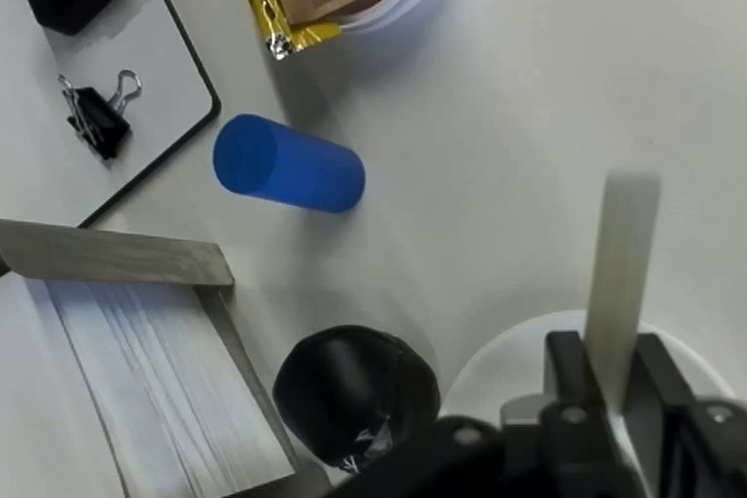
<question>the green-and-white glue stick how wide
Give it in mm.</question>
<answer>I can't spot any green-and-white glue stick.</answer>
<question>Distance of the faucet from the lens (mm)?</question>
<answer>The camera can't see the faucet from here.</answer>
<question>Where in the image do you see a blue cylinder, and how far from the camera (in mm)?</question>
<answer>(291, 164), 282 millimetres</answer>
